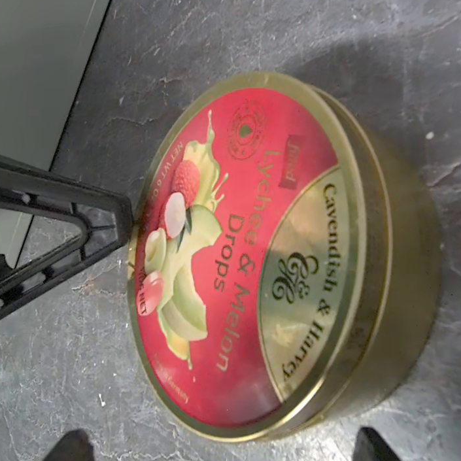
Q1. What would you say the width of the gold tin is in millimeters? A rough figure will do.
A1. 101 mm

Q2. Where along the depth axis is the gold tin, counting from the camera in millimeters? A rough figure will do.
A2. 108 mm

